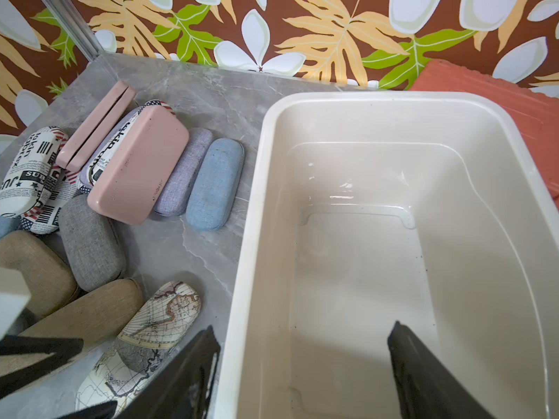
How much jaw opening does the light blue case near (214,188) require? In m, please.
0.063 metres
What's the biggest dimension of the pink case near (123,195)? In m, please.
0.163 metres
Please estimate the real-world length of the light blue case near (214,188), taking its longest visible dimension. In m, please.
0.157 metres
